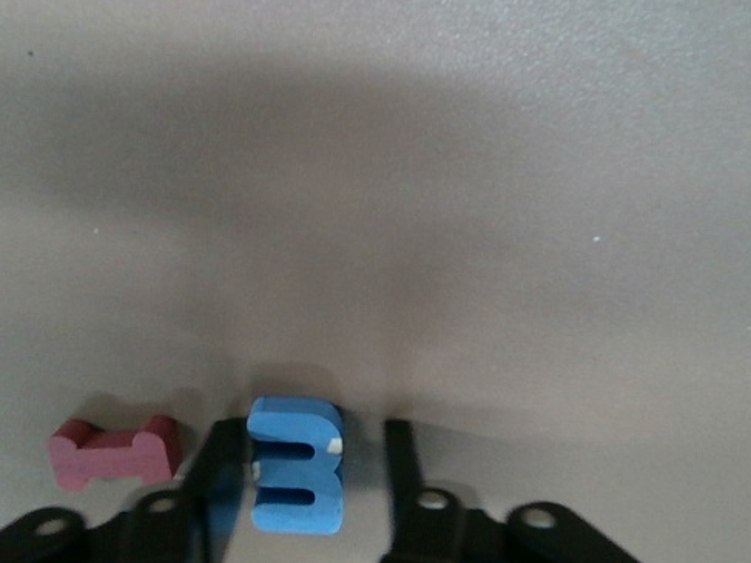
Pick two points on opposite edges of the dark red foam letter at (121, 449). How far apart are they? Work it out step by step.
True span ≈ 3.3 cm
Edge pixels: (49, 457), (181, 444)
Span in the image = √((181 - 49)² + (457 - 444)²) = 133 px
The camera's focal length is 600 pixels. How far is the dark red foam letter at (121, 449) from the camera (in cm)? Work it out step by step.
Distance = focal length · true span / span in the image = 600 · 3.3 / 133 = 14.9 cm
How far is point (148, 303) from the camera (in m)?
0.15
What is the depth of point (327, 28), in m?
0.13
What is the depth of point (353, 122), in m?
0.13
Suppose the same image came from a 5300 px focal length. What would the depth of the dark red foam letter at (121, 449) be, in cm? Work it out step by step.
Distance = focal length · true span / span in the image = 5300 · 3.3 / 133 = 131.5 cm
